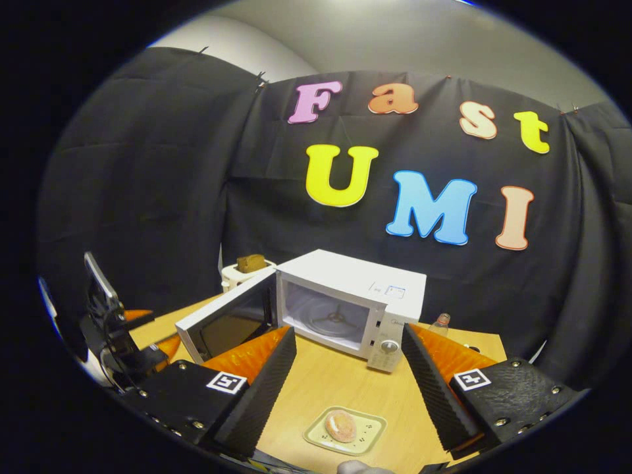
Say the depth of the spot at 474,225. (Unit: inches) A rough figure will do. Use a full sentence.
=> The estimated depth of the spot at 474,225 from the camera is 26 inches.
Could you estimate how far the spot at 186,253 is from the camera? (Unit: inches) A rough figure will do. Use a full sentence.
=> The depth of the spot at 186,253 is 41 inches.
Depth reading at the spot at 371,208? (Unit: inches) A rough figure will do. Use a full sentence.
=> Along the camera's viewing axis, the spot at 371,208 is 33 inches out.
